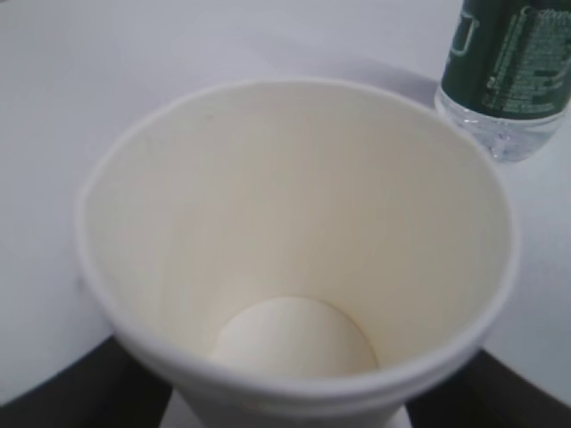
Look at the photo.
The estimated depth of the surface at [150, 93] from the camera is 26 centimetres.
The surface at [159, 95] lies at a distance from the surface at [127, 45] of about 8 centimetres.
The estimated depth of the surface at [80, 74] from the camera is 28 centimetres.
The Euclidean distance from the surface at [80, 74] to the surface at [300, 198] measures 22 centimetres.
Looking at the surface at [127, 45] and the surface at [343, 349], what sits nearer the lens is the surface at [343, 349].
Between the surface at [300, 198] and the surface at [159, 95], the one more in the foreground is the surface at [300, 198].
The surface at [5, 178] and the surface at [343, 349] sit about 17 centimetres from each other.
